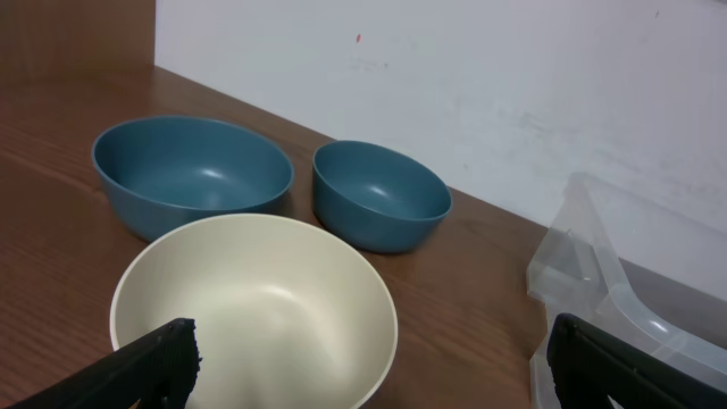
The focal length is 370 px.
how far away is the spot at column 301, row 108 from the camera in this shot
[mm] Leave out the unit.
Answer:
641
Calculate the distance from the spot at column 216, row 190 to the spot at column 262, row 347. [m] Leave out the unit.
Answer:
0.207
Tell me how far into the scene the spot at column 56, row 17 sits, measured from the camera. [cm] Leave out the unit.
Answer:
49.5
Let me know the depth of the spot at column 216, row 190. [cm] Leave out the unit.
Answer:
40.9
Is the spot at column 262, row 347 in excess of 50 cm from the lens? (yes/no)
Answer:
no
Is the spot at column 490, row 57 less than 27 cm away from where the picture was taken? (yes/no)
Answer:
no
